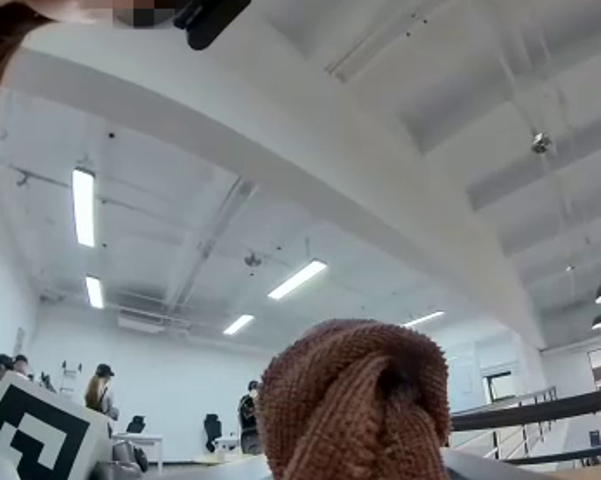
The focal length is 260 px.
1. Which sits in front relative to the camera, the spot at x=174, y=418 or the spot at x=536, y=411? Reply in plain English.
Of the two, the spot at x=174, y=418 and the spot at x=536, y=411, the one nearest the camera is the spot at x=536, y=411.
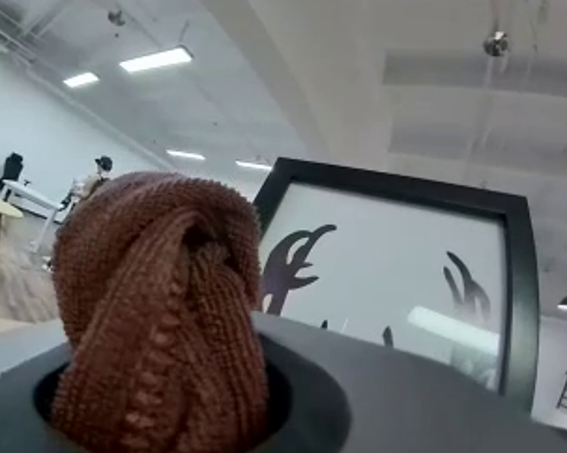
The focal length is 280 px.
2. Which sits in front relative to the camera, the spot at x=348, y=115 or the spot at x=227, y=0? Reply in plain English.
Of the two, the spot at x=348, y=115 and the spot at x=227, y=0, the one nearest the camera is the spot at x=227, y=0.
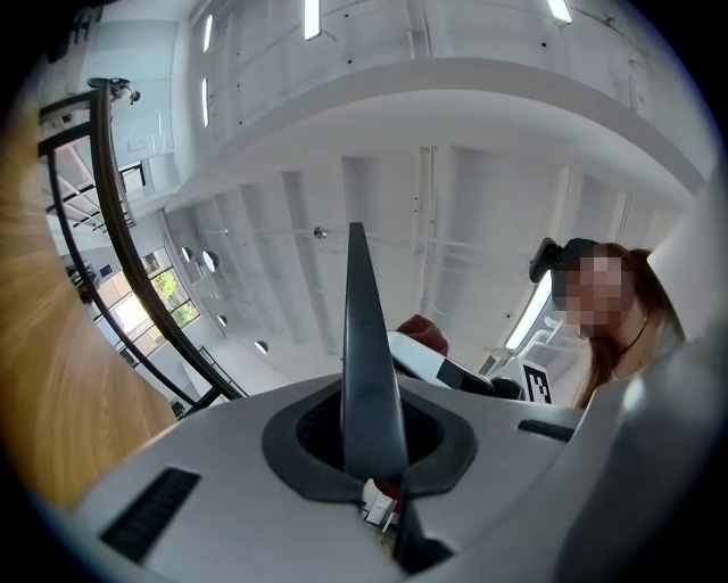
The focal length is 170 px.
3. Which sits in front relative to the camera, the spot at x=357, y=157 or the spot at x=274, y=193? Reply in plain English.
Of the two, the spot at x=357, y=157 and the spot at x=274, y=193, the one nearest the camera is the spot at x=357, y=157.
